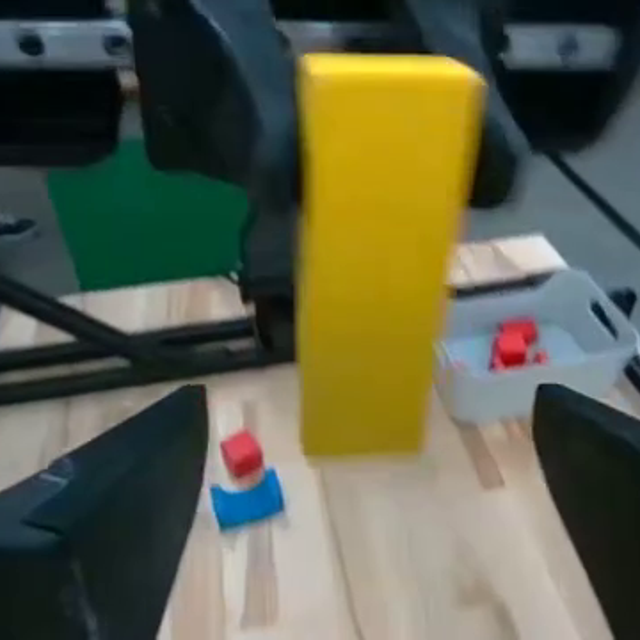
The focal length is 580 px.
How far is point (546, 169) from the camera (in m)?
2.89
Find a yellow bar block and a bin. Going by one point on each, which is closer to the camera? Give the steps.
Yellow bar block: at (377, 251), depth ≈ 10.0 cm
Bin: at (573, 363), depth ≈ 54.7 cm
Compare the depths: 10.0 < 54.7
Closer: yellow bar block
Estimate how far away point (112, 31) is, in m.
0.14
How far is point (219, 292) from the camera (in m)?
0.77
